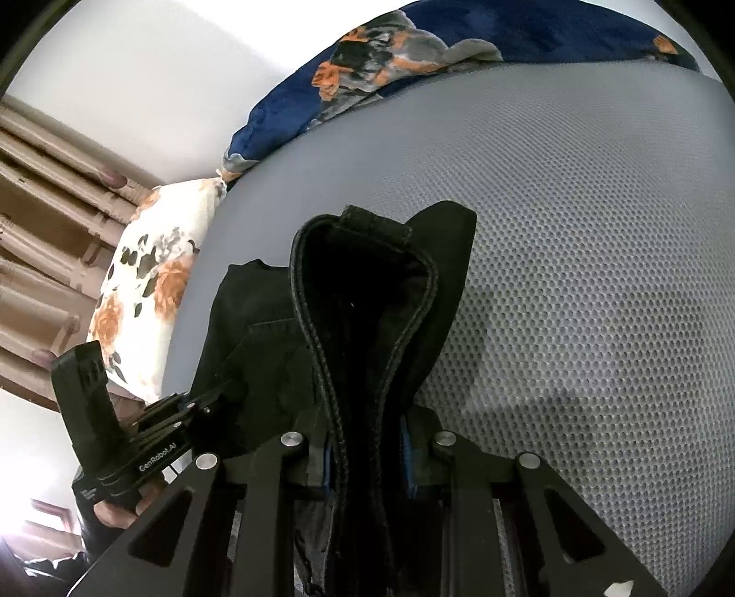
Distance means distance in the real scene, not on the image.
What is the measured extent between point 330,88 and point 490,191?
0.341m

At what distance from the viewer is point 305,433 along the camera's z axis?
3.33 inches

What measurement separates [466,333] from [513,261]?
0.062 m

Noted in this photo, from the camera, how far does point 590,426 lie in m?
0.116

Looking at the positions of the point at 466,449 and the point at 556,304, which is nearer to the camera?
the point at 466,449

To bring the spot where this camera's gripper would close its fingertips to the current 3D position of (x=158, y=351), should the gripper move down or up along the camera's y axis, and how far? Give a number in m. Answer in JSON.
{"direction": "down", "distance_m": 0.058}

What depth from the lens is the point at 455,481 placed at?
60 millimetres

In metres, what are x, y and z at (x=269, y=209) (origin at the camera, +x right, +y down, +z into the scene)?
(-0.156, -0.169, 0.428)

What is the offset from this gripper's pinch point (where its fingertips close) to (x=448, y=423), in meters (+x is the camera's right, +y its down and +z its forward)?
(0.053, 0.036, 0.040)

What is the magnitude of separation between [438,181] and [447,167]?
0.019 metres

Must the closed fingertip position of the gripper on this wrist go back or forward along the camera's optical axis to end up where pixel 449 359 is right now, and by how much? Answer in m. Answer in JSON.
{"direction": "forward", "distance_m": 0.057}

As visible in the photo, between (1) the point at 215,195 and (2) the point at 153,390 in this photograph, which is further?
(1) the point at 215,195

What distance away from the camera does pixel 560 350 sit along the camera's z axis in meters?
0.144

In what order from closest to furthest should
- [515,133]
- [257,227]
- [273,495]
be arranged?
[273,495] → [515,133] → [257,227]

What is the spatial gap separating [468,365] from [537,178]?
6.44 inches

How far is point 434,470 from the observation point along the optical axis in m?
0.068

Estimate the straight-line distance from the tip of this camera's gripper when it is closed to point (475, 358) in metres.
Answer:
0.086

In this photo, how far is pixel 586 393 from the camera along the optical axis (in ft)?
0.410

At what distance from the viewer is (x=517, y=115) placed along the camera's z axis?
0.210 meters

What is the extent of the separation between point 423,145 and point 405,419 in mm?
290

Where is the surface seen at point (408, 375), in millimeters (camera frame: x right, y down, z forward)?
(15, 22, 94)

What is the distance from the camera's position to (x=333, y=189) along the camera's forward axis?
13.26 inches

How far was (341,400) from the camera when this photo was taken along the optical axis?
0.280 feet

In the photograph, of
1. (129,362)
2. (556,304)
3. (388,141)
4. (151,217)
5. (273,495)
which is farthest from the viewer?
(151,217)

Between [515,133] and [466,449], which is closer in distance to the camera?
[466,449]

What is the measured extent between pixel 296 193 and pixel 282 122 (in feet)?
0.637

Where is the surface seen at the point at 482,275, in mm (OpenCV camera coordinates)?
(85, -26, 192)
